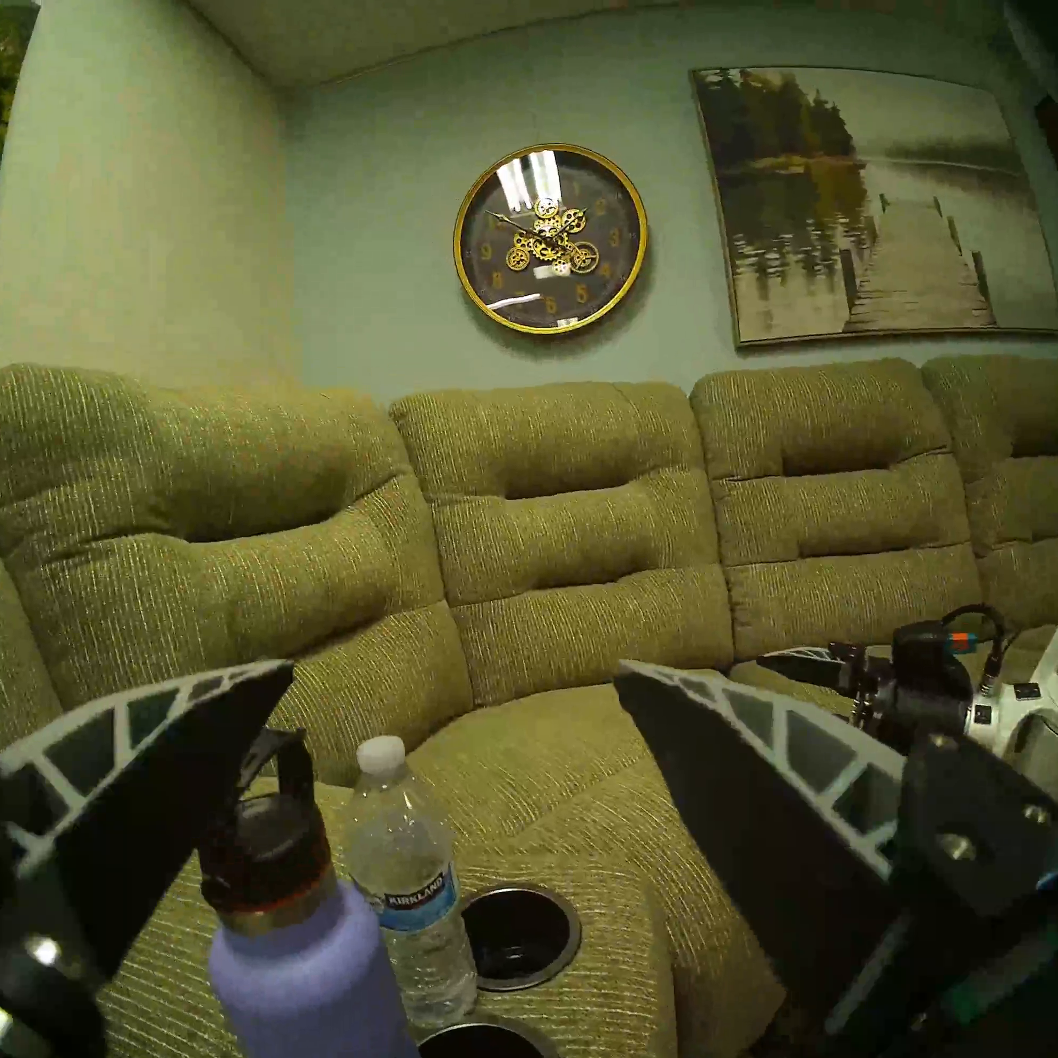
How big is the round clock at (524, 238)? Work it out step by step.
Physical size: about 59.1 cm
Endpoints: (453, 238), (646, 238)
Size in pixels = 646 - 453 = 193 px
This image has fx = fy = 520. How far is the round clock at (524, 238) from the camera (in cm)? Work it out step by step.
Depth = focal length * physical size / size in pixels = 520 * 59.1 / 193 = 159.2 cm
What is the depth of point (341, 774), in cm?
71.4
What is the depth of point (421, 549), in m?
0.976
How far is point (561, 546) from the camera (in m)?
1.079
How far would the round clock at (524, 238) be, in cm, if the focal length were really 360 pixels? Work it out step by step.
Depth = focal length * physical size / size in pixels = 360 * 59.1 / 193 = 110.2 cm
